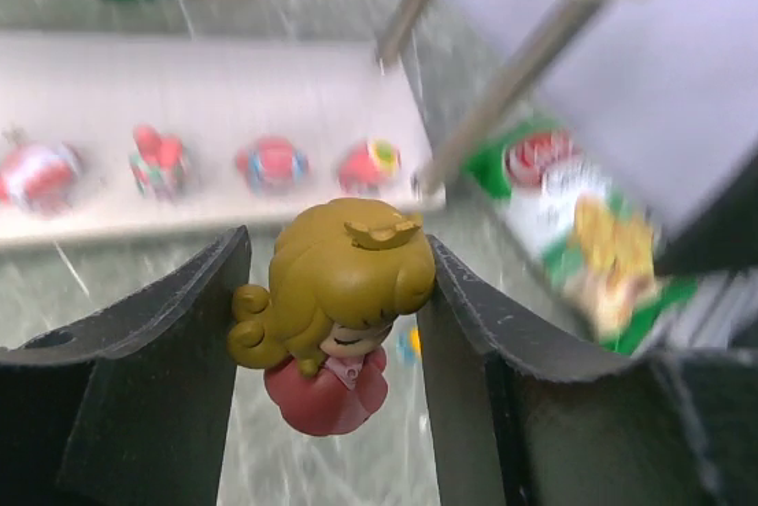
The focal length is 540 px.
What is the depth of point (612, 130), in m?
0.73
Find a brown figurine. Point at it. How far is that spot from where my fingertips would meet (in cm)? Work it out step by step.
Where the fingertips would meet: pixel (334, 244), depth ≈ 14.9 cm
Brown figurine: pixel (352, 259), depth ≈ 10.5 cm
Forward = object depth - fingertip depth = 10.5 - 14.9 = -4.4 cm
Right of the fingertips ≈ 0.5 cm
Down from the fingertips ≈ -0.2 cm
Straight-line distance = sqrt(forward^2 + right^2 + down^2) = sqrt((-4.4)^2 + 0.5^2 + (-0.2)^2) = 4.4 cm
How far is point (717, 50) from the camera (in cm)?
60.0
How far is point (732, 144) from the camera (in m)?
0.63
